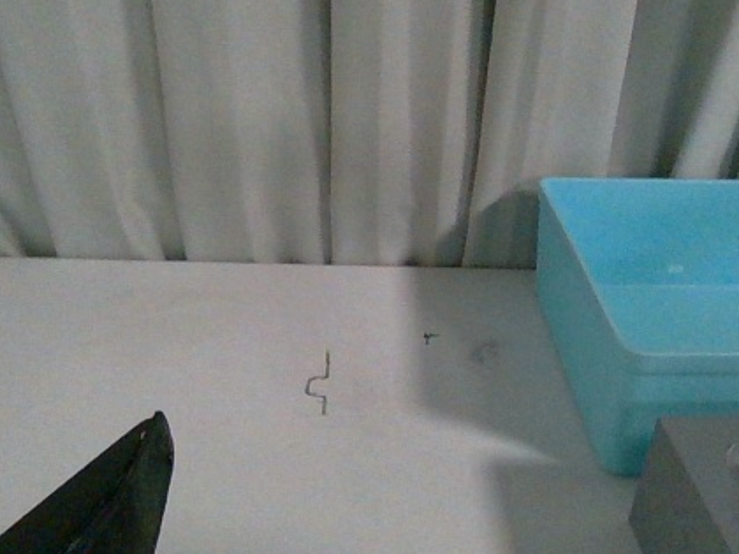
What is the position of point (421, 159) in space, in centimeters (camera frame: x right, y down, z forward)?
(4.3, -9.8, 58.2)

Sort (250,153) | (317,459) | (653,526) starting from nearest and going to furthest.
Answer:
1. (653,526)
2. (317,459)
3. (250,153)

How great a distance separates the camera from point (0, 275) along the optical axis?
0.631m

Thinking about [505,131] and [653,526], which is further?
[505,131]

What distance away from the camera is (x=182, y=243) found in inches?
25.44

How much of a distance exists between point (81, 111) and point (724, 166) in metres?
0.532

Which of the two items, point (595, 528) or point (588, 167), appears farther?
point (588, 167)

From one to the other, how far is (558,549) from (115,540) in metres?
0.357

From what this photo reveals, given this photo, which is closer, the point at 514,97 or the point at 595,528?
the point at 595,528

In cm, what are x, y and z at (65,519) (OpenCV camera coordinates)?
(-3.3, 2.6, 7.6)

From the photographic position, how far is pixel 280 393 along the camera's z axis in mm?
503

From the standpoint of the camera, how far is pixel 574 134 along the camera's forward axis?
1.831 feet

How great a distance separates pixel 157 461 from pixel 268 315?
1.601 ft

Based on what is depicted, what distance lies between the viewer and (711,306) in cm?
59.0

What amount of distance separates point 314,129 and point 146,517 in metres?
0.505

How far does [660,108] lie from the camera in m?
0.564

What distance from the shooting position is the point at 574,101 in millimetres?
540

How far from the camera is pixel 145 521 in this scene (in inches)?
3.58

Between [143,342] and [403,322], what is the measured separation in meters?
0.206

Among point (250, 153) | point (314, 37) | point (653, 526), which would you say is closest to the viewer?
point (653, 526)

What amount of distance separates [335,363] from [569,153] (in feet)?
0.829

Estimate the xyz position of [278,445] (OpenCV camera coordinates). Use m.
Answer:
(-0.059, 0.110, 0.460)

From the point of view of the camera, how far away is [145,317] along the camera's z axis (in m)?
0.577
